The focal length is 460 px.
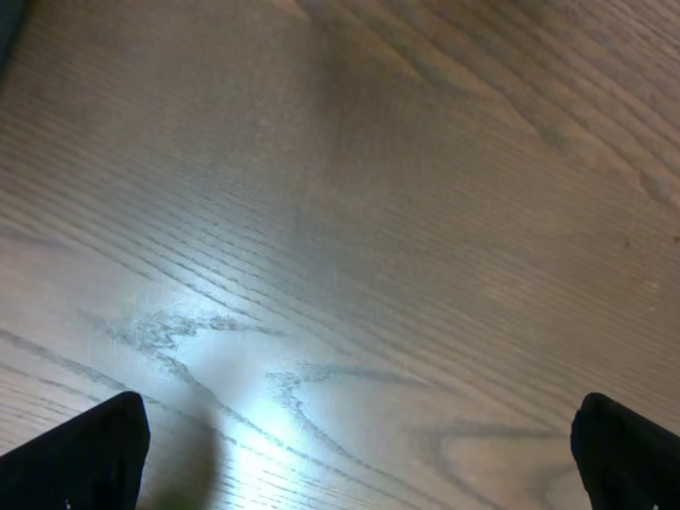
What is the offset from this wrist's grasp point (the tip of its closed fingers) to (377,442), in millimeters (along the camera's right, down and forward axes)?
(24, 100, 232)

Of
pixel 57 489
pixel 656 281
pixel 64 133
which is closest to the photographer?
pixel 57 489

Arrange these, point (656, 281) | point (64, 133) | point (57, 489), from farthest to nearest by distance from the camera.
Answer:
1. point (656, 281)
2. point (64, 133)
3. point (57, 489)

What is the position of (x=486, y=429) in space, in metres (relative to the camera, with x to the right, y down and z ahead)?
(0.108, 0.128, 0.332)

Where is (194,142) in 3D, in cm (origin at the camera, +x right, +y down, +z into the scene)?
(-8.7, -6.8, 28.2)

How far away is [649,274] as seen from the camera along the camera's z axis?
319mm

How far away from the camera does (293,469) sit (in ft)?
1.070

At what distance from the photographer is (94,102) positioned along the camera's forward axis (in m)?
0.274

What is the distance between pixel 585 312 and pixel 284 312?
21.3cm

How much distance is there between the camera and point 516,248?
30.9cm

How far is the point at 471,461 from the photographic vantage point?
0.336 metres

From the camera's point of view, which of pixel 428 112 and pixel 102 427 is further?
pixel 428 112

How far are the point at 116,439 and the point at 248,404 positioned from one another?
0.239 m

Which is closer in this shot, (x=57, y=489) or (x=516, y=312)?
(x=57, y=489)

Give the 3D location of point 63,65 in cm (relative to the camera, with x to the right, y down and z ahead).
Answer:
(-15.9, -10.9, 26.9)

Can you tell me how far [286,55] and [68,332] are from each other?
0.220 meters

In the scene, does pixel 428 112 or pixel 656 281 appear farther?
pixel 656 281

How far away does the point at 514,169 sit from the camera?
29.9cm

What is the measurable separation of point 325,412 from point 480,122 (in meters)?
0.221

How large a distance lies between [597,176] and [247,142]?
232 mm

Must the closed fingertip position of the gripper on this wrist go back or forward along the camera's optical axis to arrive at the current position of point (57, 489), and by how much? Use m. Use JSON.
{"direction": "back", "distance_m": 0.024}

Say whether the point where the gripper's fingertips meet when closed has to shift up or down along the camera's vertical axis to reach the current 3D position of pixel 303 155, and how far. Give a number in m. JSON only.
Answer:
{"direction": "up", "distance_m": 0.096}

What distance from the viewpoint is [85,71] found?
270mm

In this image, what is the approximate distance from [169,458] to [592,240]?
1.077 ft

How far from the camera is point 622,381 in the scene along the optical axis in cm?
33.3

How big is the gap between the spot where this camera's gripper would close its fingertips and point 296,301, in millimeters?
211

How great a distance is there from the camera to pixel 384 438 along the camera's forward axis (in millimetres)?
327
